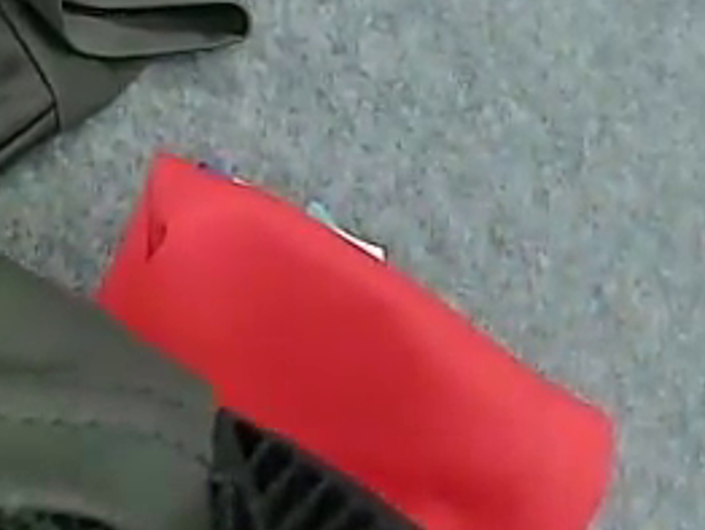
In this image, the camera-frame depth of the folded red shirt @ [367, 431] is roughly 12.6 in.
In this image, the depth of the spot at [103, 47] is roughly 14.4 in.
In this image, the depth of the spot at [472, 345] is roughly 13.0 in.
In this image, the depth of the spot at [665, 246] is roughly 21.0 in.
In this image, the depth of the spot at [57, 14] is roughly 13.8 in.
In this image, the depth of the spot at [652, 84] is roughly 21.1 in.
